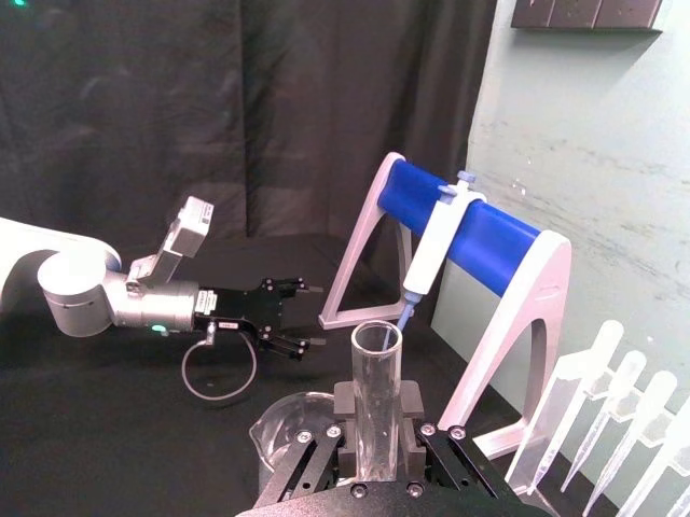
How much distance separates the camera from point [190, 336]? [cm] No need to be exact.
Looks like 60 centimetres.
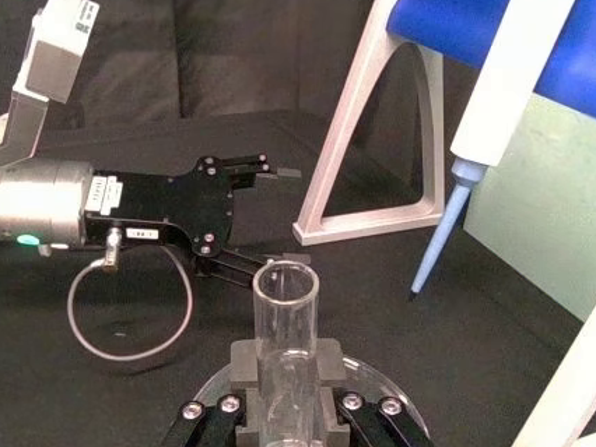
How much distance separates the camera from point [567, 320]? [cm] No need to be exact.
Looks like 49 centimetres.
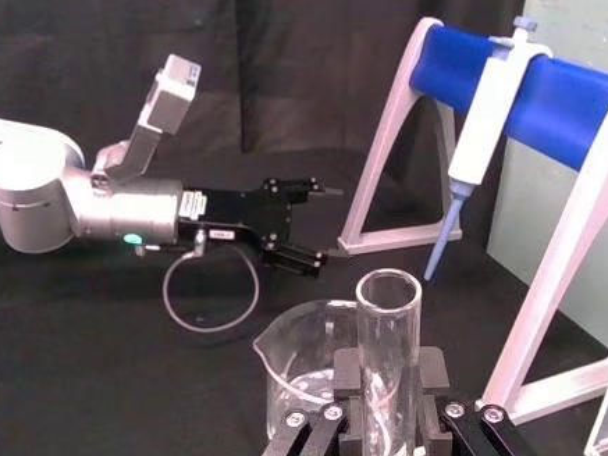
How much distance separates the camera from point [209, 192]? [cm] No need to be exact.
Looks like 50 centimetres.
